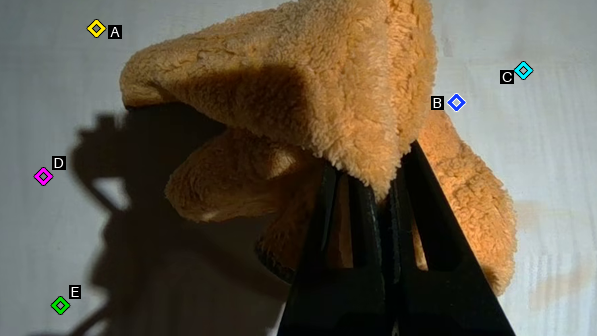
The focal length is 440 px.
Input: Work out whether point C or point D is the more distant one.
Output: point C
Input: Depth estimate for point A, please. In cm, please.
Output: around 23.7 cm
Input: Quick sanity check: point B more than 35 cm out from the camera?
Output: no
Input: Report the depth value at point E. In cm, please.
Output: around 23.4 cm
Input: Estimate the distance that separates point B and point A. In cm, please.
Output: around 21.4 cm
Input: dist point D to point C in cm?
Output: around 29.5 cm
